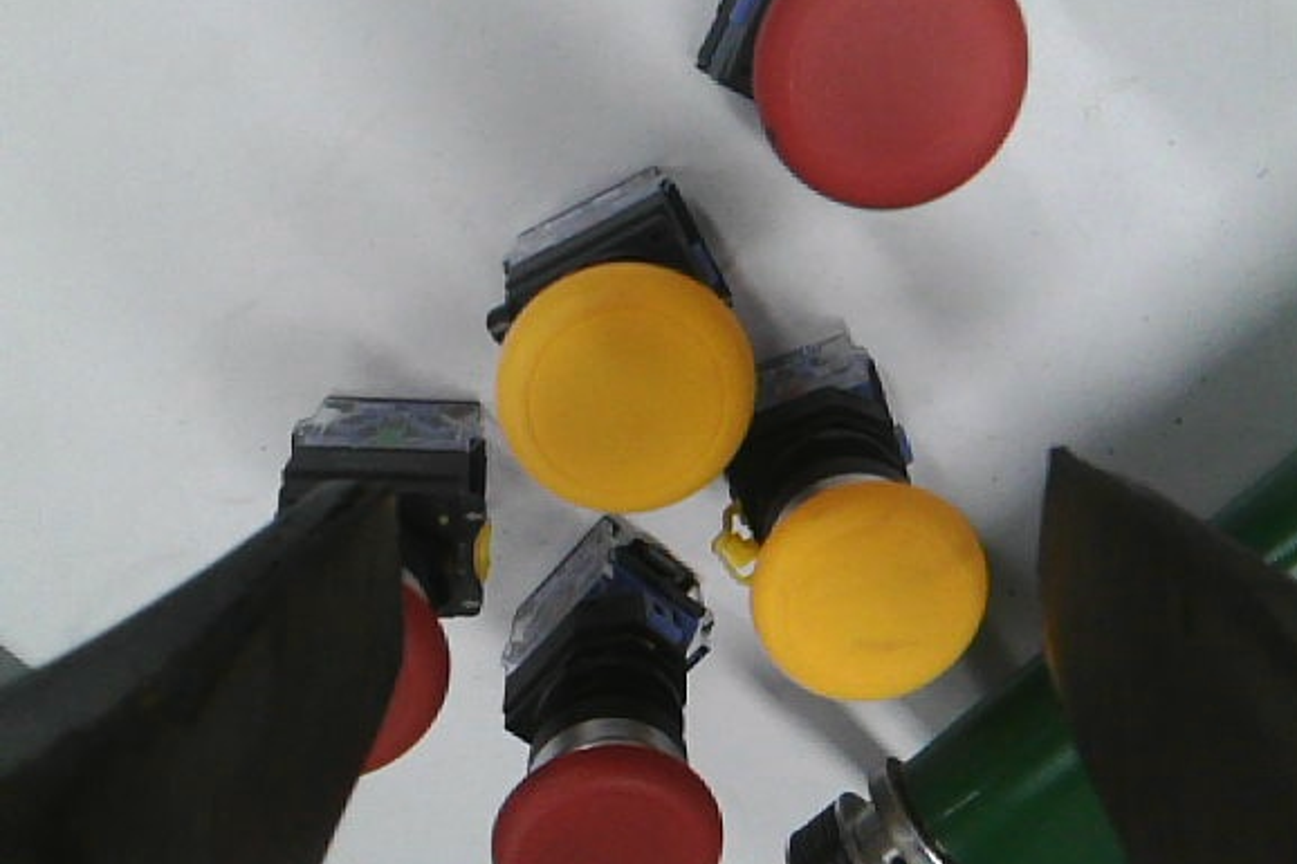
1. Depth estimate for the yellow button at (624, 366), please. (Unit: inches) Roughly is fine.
Looks like 6 in.
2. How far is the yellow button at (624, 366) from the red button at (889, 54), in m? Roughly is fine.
Just about 0.06 m.
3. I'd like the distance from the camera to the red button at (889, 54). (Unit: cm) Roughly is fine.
Its depth is about 15 cm.
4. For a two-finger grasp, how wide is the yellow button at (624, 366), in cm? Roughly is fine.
The yellow button at (624, 366): about 4 cm.
